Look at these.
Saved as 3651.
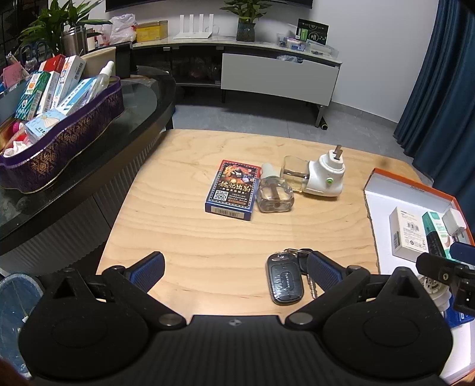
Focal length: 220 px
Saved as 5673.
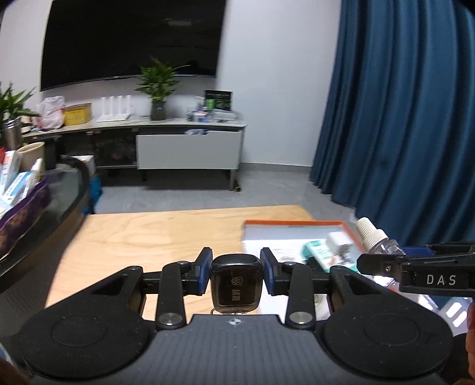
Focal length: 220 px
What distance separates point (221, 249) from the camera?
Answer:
427mm
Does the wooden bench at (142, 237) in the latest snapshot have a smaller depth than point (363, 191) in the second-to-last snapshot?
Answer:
no
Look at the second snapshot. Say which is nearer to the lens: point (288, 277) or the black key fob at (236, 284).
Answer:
point (288, 277)
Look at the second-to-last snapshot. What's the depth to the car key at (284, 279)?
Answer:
217mm
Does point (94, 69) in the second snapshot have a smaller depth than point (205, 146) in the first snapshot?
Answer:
no
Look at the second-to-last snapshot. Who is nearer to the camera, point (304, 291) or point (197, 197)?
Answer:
point (304, 291)
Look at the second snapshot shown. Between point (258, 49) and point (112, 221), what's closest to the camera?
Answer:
point (112, 221)
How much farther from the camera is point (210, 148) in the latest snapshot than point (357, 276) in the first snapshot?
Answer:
1182mm
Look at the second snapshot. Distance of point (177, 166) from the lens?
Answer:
1278mm
